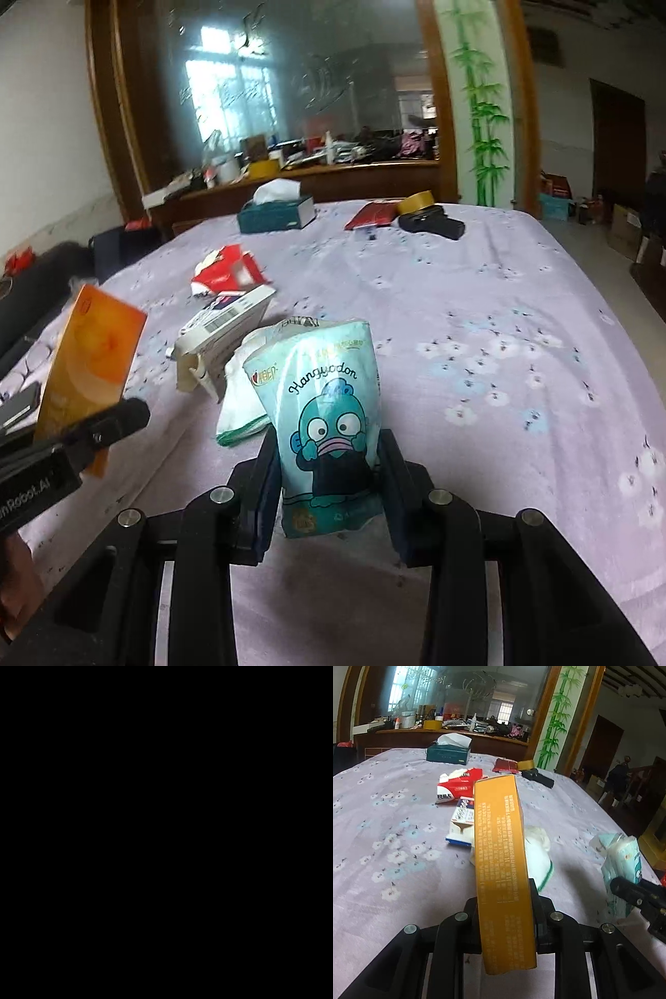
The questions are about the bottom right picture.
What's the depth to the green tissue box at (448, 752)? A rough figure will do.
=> 20in.
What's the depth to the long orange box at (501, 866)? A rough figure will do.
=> 3in.
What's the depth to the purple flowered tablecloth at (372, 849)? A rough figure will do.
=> 7in.
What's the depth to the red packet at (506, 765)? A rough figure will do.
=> 23in.
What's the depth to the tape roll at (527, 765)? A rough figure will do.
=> 23in.
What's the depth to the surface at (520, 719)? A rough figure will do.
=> 35in.
